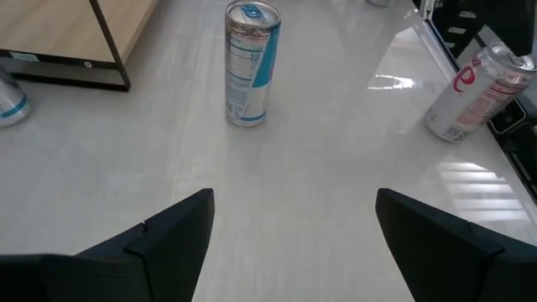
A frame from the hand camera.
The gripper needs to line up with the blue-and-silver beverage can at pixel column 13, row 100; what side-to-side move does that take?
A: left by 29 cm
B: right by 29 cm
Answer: A: left by 29 cm
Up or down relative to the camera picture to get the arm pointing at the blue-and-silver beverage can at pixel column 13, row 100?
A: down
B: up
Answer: B: up
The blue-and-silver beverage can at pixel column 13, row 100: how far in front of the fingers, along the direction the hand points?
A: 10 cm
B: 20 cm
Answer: B: 20 cm
